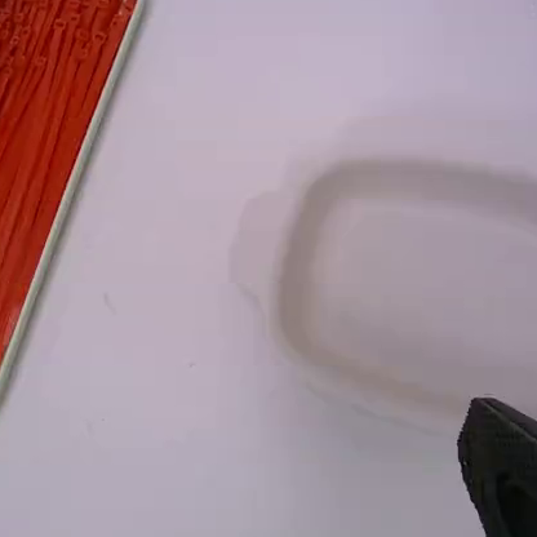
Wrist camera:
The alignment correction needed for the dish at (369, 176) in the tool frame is 3.5 inches right and 0.9 inches down.
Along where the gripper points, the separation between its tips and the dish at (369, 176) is 8.7 inches.
